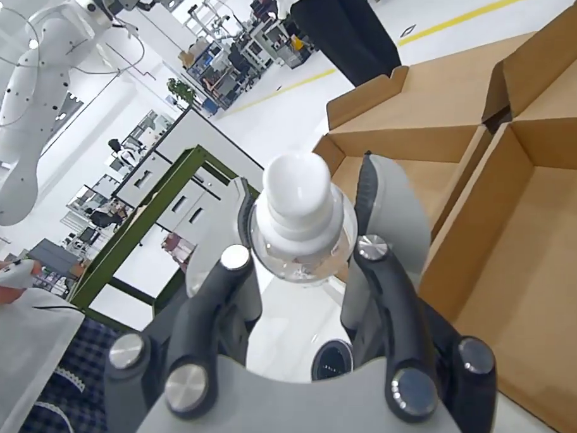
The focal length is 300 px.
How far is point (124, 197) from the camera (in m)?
1.803
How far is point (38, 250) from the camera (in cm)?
472.2
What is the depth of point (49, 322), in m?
0.552
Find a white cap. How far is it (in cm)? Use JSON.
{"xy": [298, 214], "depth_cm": 8.5}
